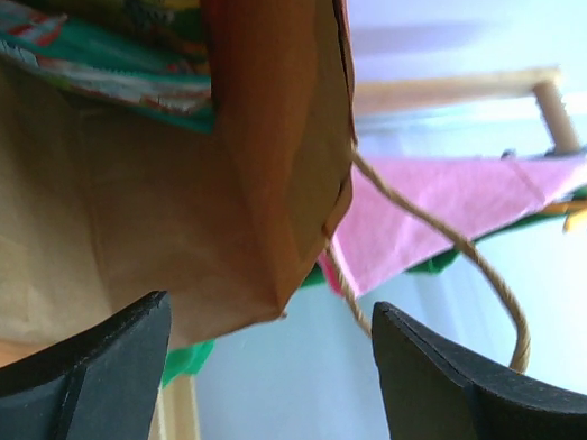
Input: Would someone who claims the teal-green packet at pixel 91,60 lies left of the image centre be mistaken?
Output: No
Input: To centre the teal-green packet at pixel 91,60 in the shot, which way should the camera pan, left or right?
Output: Left
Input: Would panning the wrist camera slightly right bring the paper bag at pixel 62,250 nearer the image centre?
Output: No
